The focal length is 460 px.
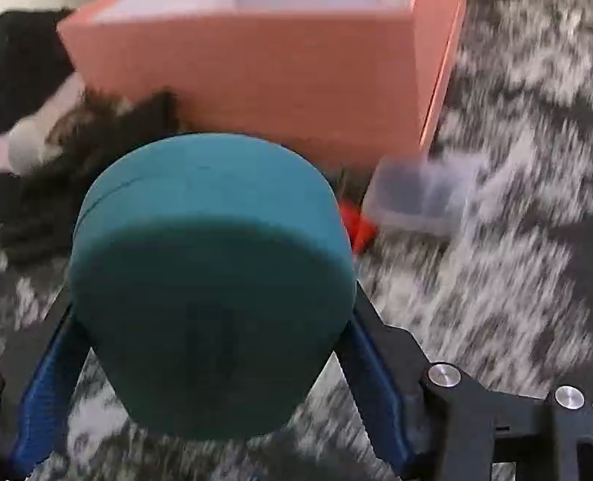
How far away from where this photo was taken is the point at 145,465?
0.231 meters

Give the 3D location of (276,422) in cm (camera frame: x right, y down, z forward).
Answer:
(-0.4, 5.5, 12.9)

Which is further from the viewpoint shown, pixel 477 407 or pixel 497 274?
pixel 497 274

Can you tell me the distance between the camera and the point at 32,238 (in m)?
0.358

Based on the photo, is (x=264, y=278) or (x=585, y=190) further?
(x=585, y=190)

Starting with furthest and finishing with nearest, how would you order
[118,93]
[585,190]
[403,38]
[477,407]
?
[118,93]
[585,190]
[403,38]
[477,407]

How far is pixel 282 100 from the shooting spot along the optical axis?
0.328 metres

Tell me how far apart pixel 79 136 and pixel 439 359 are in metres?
0.330

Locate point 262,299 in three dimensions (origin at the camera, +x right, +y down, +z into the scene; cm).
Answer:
(-0.6, 1.1, 8.8)

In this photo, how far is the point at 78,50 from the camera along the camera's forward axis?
381 mm

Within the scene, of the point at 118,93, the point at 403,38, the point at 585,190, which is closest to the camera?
the point at 403,38

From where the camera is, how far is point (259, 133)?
36.7 centimetres

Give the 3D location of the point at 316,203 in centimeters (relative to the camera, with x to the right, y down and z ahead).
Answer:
(0.4, -0.7, 9.2)

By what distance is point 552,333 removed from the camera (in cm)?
23.6

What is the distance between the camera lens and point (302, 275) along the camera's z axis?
86 millimetres

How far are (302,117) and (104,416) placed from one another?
25.1cm

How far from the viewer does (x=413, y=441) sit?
71 mm

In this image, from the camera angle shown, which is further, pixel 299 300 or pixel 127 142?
pixel 127 142

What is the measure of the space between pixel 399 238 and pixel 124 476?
0.747ft

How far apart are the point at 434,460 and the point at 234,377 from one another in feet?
0.184

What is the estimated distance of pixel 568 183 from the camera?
300 mm

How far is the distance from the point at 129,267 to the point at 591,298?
0.273 meters

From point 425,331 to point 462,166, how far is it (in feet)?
0.463
